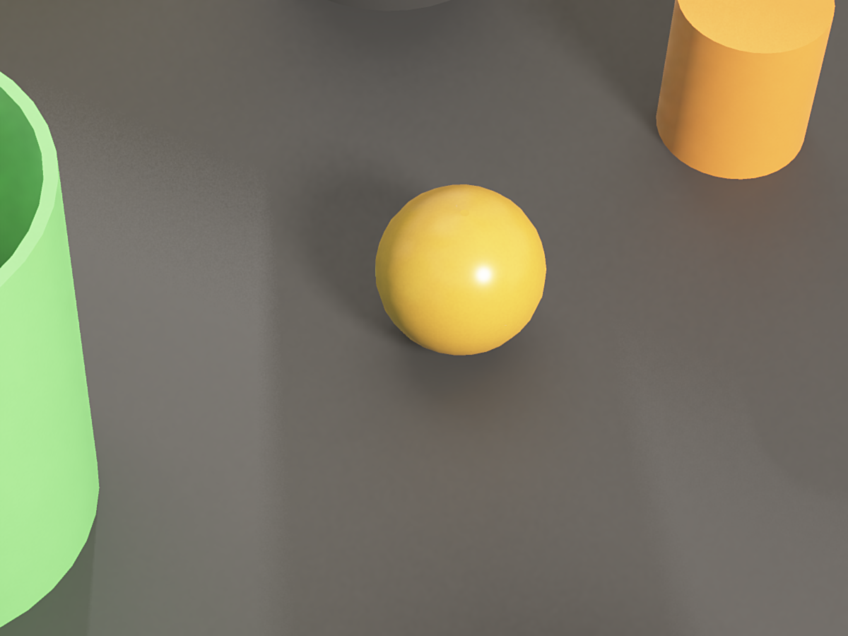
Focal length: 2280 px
which of the point at x=725, y=128 and the point at x=83, y=431 does the camera see from farther away
point at x=725, y=128
the ball seen at x=460, y=269 further than 30 cm from cam
Yes.
How far into the scene is the cylinder seen at x=741, y=83, counting from the camera? Use cm. Digits only.
60
What depth would a depth sensor at the camera report for the point at x=684, y=439? Use cm. Digits only.
57
How distant is the cylinder seen at x=741, y=83 from the point at x=220, y=601? Use cm. Digits only.
19
Distance from the point at x=83, y=431 to the point at x=725, y=128? Use cm. Digits only.
20
Say the depth of the point at x=742, y=519. Use cm. Digits only.
55
